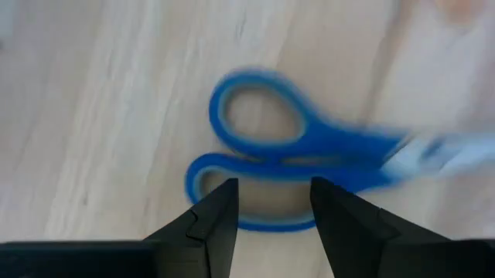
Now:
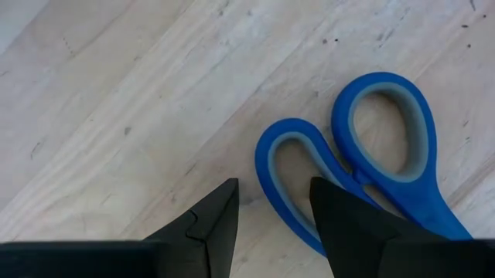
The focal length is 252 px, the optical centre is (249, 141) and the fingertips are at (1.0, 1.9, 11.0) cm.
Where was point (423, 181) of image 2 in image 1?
[317, 123]
